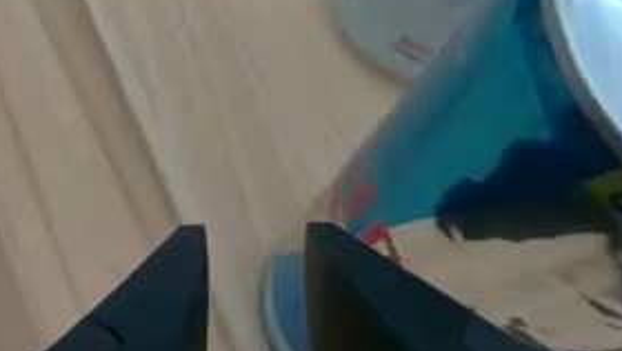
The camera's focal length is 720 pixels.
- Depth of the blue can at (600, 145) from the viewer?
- 8.0 centimeters
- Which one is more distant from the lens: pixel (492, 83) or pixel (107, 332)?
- pixel (492, 83)
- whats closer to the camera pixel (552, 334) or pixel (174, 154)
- pixel (552, 334)
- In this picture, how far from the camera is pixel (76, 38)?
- 37.8 centimeters
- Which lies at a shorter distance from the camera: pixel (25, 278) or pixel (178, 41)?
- pixel (178, 41)
